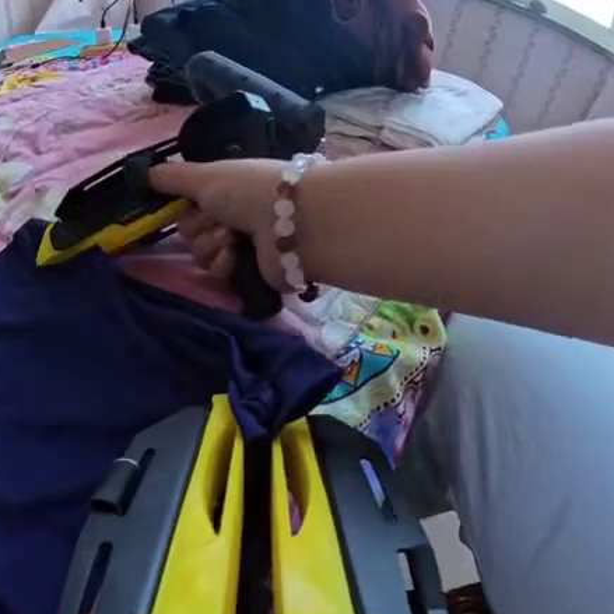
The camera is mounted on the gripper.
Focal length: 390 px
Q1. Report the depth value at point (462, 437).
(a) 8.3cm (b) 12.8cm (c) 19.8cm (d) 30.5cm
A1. (d)

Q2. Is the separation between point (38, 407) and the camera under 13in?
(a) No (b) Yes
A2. (b)

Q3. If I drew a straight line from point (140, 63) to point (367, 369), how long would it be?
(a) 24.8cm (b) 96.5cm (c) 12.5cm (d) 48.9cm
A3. (b)

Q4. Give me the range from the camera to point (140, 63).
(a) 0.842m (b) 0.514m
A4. (a)

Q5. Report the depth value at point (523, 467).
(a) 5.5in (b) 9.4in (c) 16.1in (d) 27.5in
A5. (b)

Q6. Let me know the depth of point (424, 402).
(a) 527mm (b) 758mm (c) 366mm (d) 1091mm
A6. (c)

